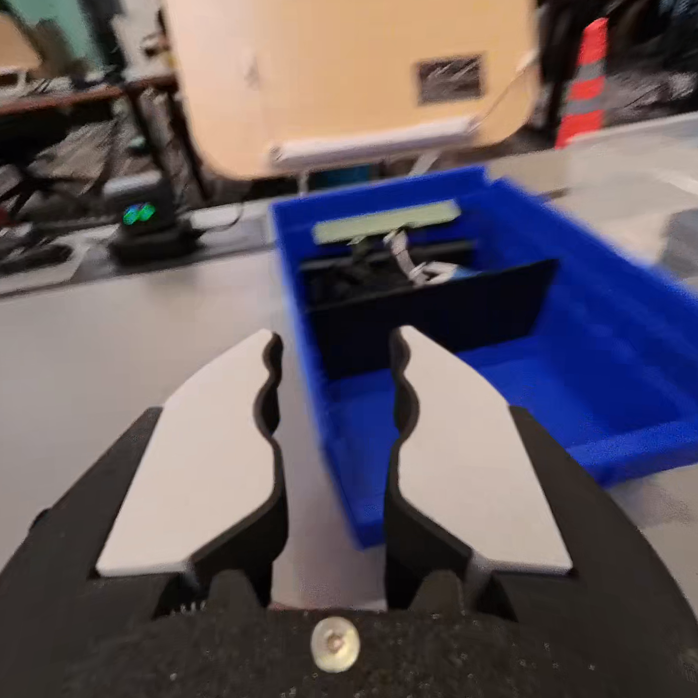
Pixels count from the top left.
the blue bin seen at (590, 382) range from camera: 29.2 centimeters.
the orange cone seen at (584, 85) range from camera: 161.7 centimeters.
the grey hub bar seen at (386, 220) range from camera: 38.4 centimeters.
